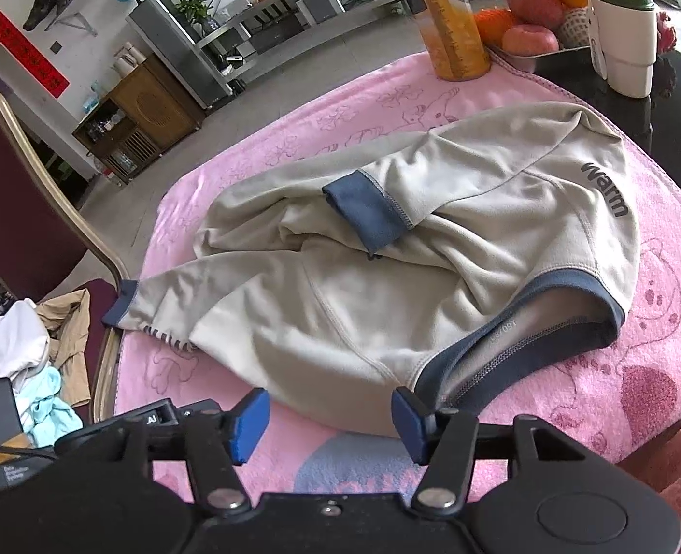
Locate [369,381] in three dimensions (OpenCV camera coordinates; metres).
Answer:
(0.021, 0.074, 0.249)

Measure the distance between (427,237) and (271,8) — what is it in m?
2.35

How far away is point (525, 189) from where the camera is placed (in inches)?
11.43

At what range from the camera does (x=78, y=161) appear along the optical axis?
2960 millimetres

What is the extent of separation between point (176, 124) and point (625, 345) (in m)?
2.48

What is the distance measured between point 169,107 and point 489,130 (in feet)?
7.33

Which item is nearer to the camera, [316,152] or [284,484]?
[284,484]

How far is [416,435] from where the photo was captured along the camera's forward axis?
0.309 ft

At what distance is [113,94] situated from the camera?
1.73 m

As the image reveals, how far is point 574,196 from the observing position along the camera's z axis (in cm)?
25.8

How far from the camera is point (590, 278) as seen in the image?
0.20m

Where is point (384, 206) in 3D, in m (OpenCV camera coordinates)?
(0.038, -0.061, 0.306)

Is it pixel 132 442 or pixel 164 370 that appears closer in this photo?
pixel 132 442

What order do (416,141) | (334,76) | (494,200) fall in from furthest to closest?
(334,76) > (416,141) > (494,200)

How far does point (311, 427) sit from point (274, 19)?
2.45m

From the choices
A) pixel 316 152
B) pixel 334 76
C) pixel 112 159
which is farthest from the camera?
pixel 112 159

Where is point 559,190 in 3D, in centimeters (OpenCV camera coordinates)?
(19.3, -8.1, 27.1)

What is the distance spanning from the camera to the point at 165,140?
83.43 inches

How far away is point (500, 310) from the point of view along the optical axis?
243 millimetres

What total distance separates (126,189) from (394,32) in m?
2.12

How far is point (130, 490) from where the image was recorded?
49mm

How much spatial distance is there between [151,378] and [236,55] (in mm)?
2305

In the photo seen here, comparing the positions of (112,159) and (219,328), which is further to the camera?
(112,159)
